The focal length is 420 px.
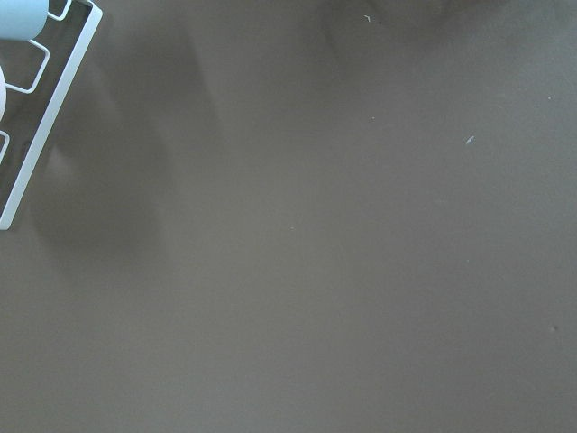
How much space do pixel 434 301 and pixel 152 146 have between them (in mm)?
284

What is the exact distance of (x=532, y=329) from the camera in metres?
0.346

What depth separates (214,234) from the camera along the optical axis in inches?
14.83

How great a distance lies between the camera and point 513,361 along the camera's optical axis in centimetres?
34.6

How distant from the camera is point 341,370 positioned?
14.20 inches

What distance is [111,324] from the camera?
15.12 inches

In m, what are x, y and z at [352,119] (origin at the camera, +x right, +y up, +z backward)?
(0.056, 0.087, -0.367)

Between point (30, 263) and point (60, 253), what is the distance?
0.033 metres

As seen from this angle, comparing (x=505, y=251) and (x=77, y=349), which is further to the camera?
(x=77, y=349)

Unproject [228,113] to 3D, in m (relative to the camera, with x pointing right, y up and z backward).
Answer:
(-0.055, 0.096, -0.379)

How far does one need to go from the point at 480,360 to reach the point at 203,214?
268mm

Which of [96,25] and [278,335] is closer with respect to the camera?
[278,335]

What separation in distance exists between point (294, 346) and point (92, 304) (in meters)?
0.190

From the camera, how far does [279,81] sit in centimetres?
37.5

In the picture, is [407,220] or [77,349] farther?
[77,349]

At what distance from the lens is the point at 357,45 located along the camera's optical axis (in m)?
0.368

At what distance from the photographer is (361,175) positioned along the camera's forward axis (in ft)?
1.196

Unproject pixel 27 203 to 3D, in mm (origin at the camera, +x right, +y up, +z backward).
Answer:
(-248, 15, -397)

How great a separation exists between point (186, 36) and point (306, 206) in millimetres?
192

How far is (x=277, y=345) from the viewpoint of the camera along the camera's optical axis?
367 mm

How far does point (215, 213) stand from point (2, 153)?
211mm
